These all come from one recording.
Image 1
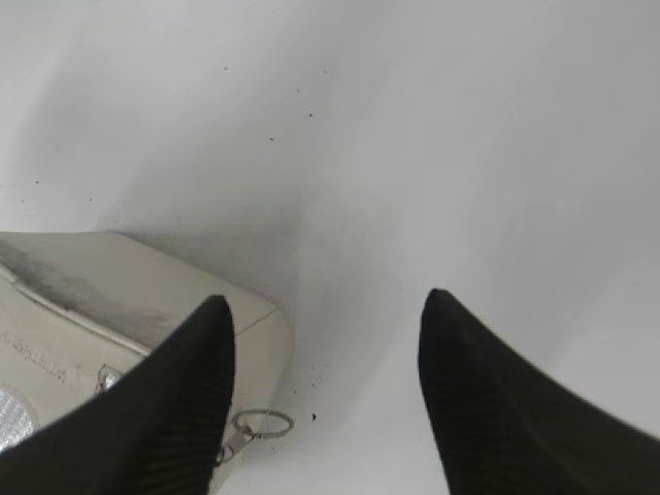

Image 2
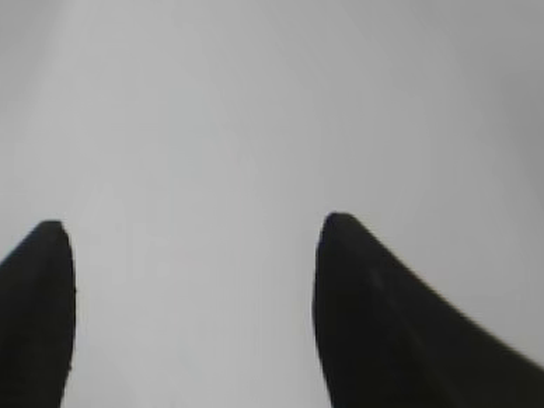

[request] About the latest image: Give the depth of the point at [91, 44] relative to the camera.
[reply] It's 0.436 m away.
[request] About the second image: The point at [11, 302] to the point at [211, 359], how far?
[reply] ~0.268 m
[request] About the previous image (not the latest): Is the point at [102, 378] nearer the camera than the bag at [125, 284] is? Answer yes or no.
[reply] Yes.
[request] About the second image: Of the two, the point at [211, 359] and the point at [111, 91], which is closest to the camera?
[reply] The point at [211, 359] is closest.
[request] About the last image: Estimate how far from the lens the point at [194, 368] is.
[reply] 0.346 m from the camera.
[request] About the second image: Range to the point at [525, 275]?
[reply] Maybe 0.386 m.
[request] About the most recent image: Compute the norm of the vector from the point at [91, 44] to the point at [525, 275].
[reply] Best guess: 0.291 m.
